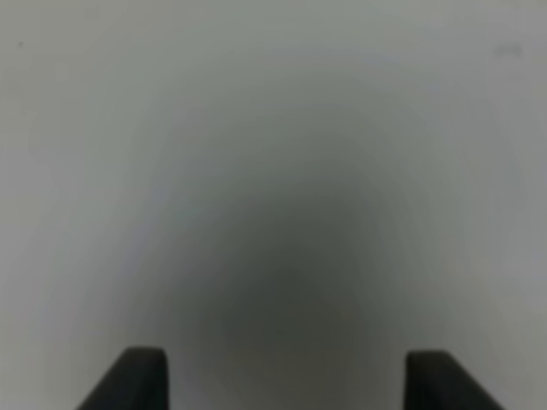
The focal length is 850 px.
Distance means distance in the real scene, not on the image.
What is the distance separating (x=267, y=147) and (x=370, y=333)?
81mm

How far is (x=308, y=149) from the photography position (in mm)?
330

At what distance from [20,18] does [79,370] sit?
0.469ft

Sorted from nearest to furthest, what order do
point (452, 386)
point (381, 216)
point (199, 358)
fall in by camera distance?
1. point (452, 386)
2. point (199, 358)
3. point (381, 216)

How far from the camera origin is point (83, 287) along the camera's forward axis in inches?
11.97

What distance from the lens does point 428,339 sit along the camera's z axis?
0.309 meters

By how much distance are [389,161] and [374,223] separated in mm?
27

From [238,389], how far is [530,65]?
178 mm

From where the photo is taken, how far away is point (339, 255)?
316 millimetres

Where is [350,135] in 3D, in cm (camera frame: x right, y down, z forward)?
(3.0, -2.8, 33.4)

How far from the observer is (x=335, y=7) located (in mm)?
354

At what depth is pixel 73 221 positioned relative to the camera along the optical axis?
0.312 metres

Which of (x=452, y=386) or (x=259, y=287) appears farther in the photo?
(x=259, y=287)

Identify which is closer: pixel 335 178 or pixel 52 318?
pixel 52 318

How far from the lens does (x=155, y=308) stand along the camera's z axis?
304mm

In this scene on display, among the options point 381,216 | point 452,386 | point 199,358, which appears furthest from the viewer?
point 381,216

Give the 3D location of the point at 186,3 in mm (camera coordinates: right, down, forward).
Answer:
(-36, -83, 348)

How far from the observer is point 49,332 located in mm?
298

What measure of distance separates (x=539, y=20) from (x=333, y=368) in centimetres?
17.3

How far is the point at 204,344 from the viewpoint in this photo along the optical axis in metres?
0.301

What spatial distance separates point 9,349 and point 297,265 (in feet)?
0.344

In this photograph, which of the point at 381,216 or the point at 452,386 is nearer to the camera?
the point at 452,386

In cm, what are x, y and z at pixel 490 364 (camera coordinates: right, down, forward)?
(7.7, 5.7, 30.7)
